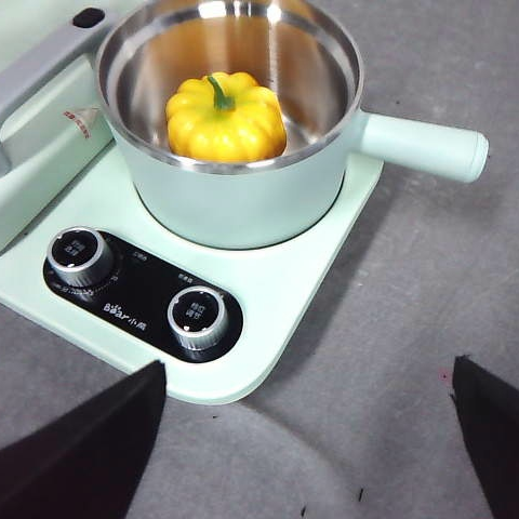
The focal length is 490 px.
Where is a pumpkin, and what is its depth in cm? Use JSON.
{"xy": [225, 116], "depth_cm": 31.6}
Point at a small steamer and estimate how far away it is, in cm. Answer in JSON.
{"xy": [244, 194], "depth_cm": 27.3}
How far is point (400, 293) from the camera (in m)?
0.378
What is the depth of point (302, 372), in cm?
34.3
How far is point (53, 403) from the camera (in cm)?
32.2
